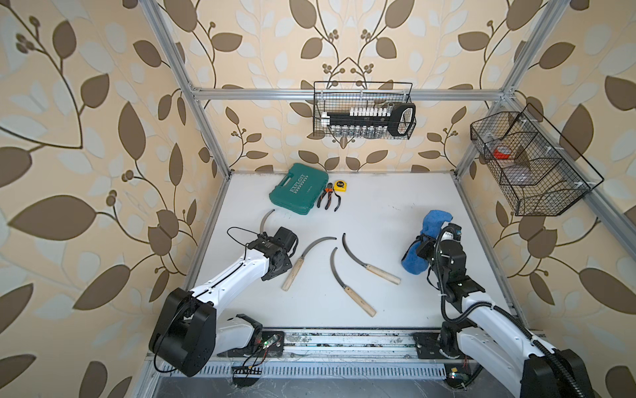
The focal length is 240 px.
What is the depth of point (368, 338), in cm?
77.4
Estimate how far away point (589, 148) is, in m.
0.64
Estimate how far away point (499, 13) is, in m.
0.75
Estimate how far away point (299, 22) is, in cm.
77.8
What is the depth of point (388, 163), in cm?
120.9
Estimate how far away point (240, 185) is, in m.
1.20
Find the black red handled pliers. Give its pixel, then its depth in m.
(329, 190), 1.144 m
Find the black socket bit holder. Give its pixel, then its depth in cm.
(397, 119), 85.0 cm
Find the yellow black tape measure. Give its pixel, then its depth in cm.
(340, 185), 115.5 cm
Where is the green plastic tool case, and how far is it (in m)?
(301, 189), 1.093 m
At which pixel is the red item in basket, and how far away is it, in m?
(497, 154), 0.825 m
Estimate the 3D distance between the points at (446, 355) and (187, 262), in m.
0.97
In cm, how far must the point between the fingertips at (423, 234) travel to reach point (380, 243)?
17.3
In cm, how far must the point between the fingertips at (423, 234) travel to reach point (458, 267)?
22.8
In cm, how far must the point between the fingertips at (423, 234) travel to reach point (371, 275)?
24.0
